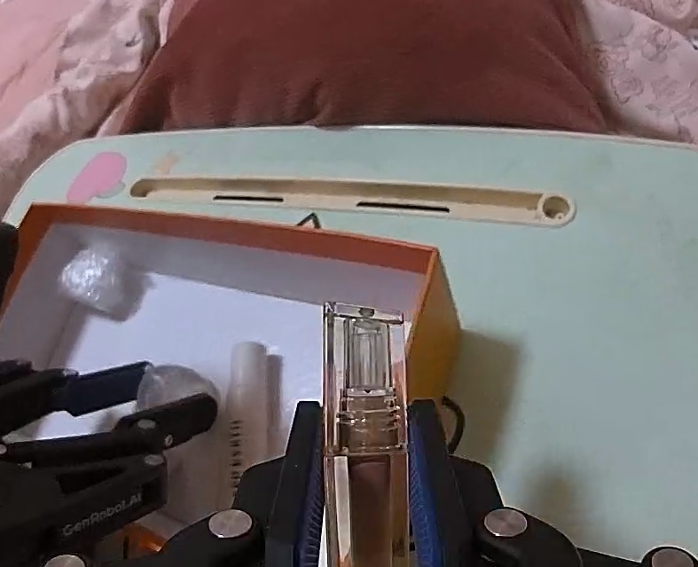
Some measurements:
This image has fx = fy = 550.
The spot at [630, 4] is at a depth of 15in.
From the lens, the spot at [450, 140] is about 11in away.
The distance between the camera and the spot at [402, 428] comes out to 4in.
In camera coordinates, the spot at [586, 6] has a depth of 16in.
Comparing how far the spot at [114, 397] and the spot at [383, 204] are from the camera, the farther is the spot at [383, 204].
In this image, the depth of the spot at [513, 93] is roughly 11in.
